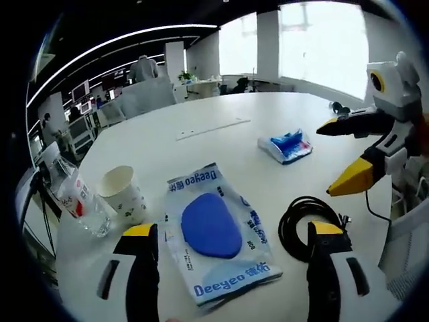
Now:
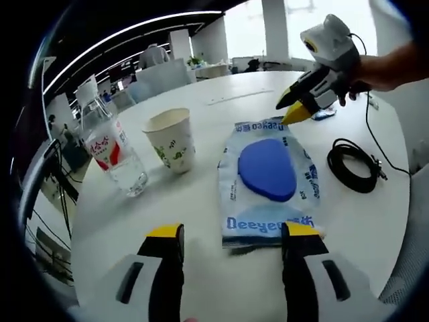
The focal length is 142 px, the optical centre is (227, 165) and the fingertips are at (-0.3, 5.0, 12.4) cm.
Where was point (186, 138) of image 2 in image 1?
[132, 201]
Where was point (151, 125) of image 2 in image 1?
[104, 186]
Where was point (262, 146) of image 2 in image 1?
[200, 204]
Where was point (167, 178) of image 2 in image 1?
[124, 227]
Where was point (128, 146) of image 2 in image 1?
[89, 199]
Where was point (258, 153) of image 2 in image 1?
[198, 213]
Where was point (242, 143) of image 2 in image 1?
[181, 206]
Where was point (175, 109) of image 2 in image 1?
[126, 165]
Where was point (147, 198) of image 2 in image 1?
[111, 241]
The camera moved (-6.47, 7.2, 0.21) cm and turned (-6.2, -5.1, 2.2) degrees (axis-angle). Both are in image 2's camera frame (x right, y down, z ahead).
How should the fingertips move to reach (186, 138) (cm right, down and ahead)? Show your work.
Same point in image 1: (132, 201)
Lens distortion: too large to triangulate
Depth by eye ≈ 17.7 cm
Right of the camera ≈ -5.4 cm
Down from the camera ≈ -3.4 cm
Offset = (right, down, depth) − fingertips = (-5.4, -3.4, 17.7) − (-0.3, 5.0, 12.4) = (-5.1, -8.4, 5.3) cm
Between the fingers? no
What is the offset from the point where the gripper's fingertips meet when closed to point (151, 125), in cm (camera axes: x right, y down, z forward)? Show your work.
Same point in image 1: (104, 186)
Lens distortion: too large to triangulate
Depth by eye ≈ 18.6 cm
Right of the camera ≈ -11.4 cm
Down from the camera ≈ -6.0 cm
Offset = (right, down, depth) − fingertips = (-11.4, -6.0, 18.6) − (-0.3, 5.0, 12.4) = (-11.1, -11.0, 6.2) cm
Between the fingers? no
